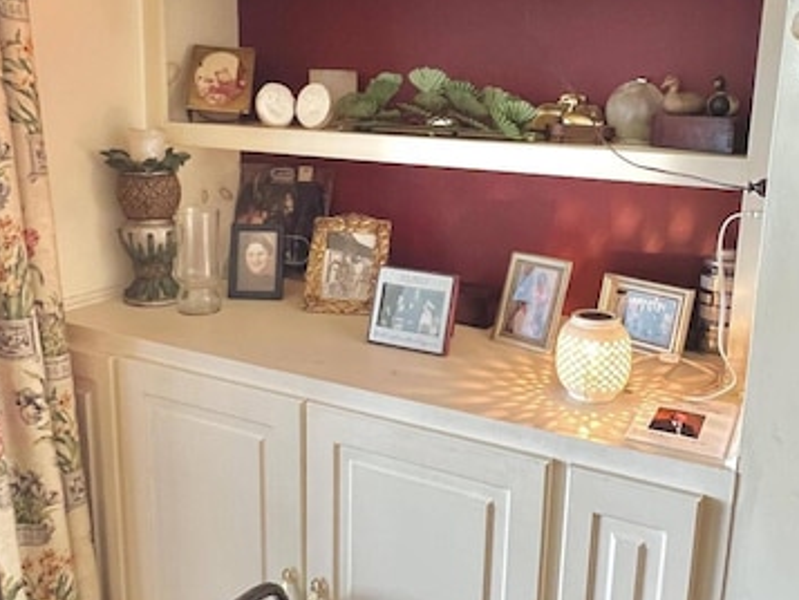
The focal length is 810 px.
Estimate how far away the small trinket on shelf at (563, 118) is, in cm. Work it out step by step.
Edges: (529, 126), (606, 125)
Physical span ≈ 13.9 cm
Apparent span = √((606 − 529)² + (126 − 125)²) = 77 px
Depth = focal length × physical span / apparent span = 810 × 13.9 / 77 = 146.2 cm
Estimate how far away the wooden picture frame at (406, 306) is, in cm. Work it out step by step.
Edges: (372, 304), (454, 318)
Physical span ≈ 15.6 cm
Apparent span = √((454 − 372)² + (318 − 304)²) = 83 px
Depth = focal length × physical span / apparent span = 810 × 15.6 / 83 = 152.2 cm
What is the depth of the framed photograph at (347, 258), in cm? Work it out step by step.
Edges: (347, 214), (347, 314)
Physical span ≈ 21.3 cm
Apparent span = 314 − 214 = 100 px
Depth = focal length × physical span / apparent span = 810 × 21.3 / 100 = 172.5 cm
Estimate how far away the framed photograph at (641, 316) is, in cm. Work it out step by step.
Edges: (598, 305), (690, 325)
Physical span ≈ 17.6 cm
Apparent span = √((690 − 598)² + (325 − 305)²) = 94 px
Depth = focal length × physical span / apparent span = 810 × 17.6 / 94 = 151.7 cm
